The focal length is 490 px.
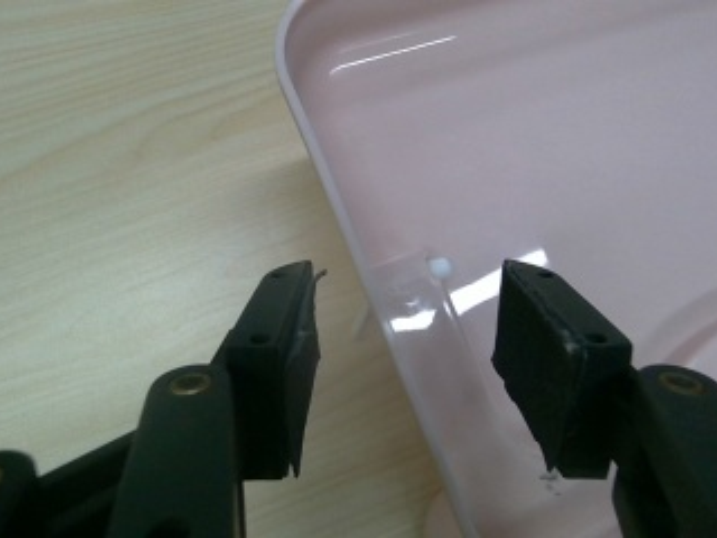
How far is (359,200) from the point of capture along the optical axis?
184 mm

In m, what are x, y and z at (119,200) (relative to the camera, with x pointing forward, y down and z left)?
(0.208, -0.029, 0.102)

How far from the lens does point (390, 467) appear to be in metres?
0.215

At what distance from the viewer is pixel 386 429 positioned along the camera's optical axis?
0.712 feet

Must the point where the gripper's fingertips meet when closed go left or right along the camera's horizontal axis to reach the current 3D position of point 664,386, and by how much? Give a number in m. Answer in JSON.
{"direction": "right", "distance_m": 0.032}

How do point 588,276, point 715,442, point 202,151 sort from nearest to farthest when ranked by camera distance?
point 715,442 < point 588,276 < point 202,151

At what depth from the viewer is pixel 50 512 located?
0.059 metres

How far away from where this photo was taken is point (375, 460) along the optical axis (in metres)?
0.215

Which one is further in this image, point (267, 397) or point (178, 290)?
point (178, 290)

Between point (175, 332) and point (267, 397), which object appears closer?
point (267, 397)

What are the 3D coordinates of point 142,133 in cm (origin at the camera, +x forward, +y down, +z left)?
(21.3, -5.9, 9.5)

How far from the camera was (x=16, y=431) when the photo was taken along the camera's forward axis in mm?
191

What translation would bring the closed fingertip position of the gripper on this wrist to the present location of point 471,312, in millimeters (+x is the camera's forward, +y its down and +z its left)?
(67, 9, -32)

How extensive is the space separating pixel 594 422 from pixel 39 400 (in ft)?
0.672

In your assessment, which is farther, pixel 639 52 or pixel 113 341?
pixel 639 52

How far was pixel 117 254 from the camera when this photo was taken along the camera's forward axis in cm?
20.5

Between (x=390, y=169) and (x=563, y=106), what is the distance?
8.4cm

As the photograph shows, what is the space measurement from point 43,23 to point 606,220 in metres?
0.255

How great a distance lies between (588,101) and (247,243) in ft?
0.530

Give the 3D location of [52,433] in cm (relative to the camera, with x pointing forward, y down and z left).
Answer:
(19.3, 6.6, 12.2)

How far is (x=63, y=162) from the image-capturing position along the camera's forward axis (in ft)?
0.675

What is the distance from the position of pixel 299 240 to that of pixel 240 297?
0.036 m

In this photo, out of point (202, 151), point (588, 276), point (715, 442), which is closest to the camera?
point (715, 442)

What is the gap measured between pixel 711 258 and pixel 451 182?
12.0 cm

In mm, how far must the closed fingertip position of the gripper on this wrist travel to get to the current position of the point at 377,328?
110

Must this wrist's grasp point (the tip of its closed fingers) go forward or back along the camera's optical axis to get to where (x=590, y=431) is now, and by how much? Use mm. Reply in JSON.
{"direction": "back", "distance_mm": 38}

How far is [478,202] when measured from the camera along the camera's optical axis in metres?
0.191
